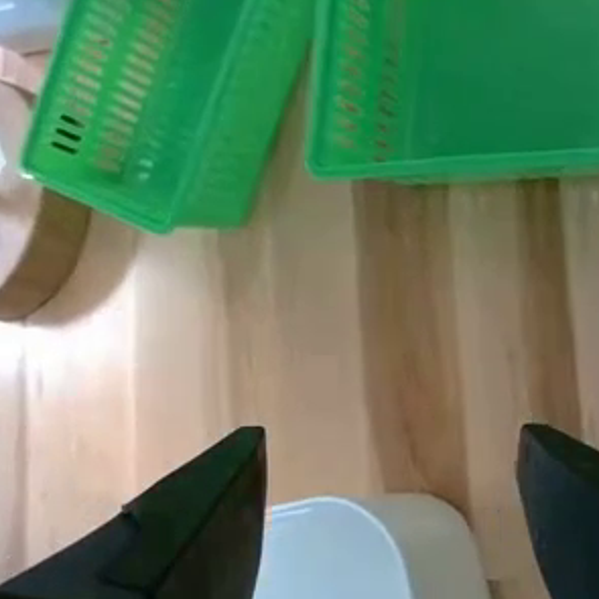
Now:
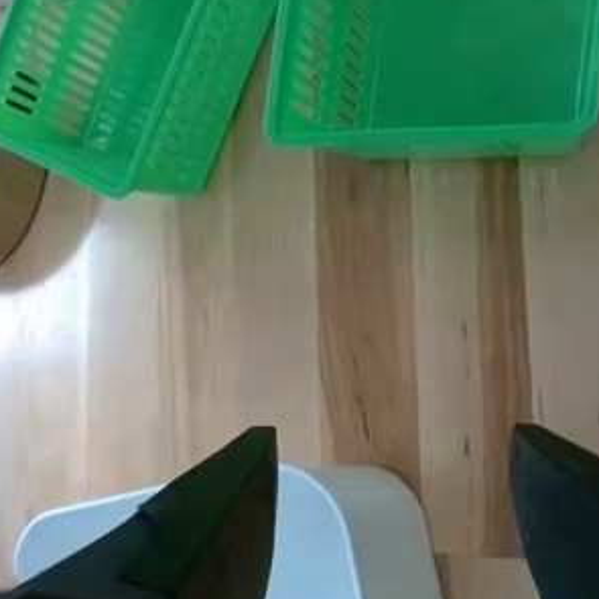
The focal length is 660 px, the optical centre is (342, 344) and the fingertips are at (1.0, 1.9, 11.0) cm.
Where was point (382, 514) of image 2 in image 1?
[434, 541]
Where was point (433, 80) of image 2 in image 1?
[469, 104]
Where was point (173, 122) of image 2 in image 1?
[213, 157]
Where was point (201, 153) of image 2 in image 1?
[239, 186]
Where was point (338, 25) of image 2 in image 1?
[373, 56]
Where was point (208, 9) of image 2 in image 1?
[244, 46]
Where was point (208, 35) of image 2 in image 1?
[244, 71]
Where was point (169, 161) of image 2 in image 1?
[210, 195]
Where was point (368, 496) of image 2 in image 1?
[419, 523]
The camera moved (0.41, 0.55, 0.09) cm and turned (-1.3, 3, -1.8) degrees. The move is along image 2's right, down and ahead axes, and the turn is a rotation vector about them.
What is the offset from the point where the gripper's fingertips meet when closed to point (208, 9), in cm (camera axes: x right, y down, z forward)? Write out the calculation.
In image 1: (244, 46)
Lens distortion: small, but the shift is too small to rely on once the turn is undone
Depth ≈ 26.3 cm
Right of the camera ≈ -5.4 cm
Down from the camera ≈ -13.5 cm
From the fingertips = (right, down, depth) - fingertips = (-5.4, -13.5, 26.3) - (1.0, 1.9, 11.0) = (-6.4, -15.4, 15.3) cm
Would closing now pinch that exact spot? no
